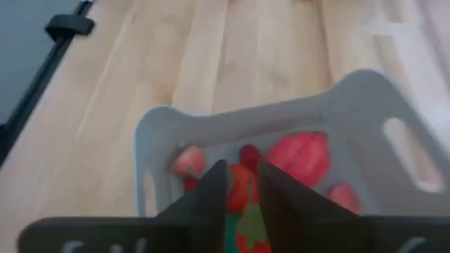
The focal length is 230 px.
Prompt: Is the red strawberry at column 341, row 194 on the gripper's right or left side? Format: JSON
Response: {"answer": "right"}

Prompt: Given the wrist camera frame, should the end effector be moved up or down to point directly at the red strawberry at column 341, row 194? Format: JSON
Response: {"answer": "down"}

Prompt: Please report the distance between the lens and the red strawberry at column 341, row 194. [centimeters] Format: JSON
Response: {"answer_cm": 19.5}

